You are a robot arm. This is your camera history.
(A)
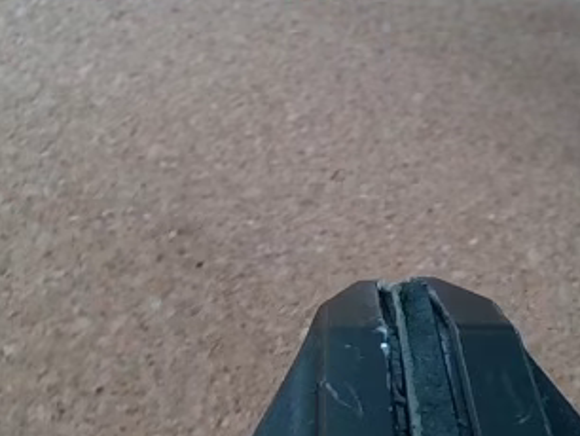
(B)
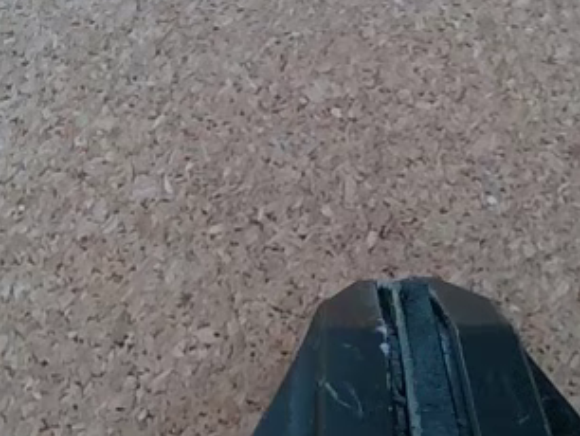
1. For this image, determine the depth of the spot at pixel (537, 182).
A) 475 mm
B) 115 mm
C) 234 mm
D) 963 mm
B
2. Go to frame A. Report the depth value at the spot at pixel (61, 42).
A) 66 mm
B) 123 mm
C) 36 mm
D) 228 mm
D
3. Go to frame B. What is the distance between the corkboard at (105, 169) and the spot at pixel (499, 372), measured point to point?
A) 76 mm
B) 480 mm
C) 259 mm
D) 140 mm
A
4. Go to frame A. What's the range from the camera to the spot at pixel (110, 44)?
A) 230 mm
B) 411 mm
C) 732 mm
A
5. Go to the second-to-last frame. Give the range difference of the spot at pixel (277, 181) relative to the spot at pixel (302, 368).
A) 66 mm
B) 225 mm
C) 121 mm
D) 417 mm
C
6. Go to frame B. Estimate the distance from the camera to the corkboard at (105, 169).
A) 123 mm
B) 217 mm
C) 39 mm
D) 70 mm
A
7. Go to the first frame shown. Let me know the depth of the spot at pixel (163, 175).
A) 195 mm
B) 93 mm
A
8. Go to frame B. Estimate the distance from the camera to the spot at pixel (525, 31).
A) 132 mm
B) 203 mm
A
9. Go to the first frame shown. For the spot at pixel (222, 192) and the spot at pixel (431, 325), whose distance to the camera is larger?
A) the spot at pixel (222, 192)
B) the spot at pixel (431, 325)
A
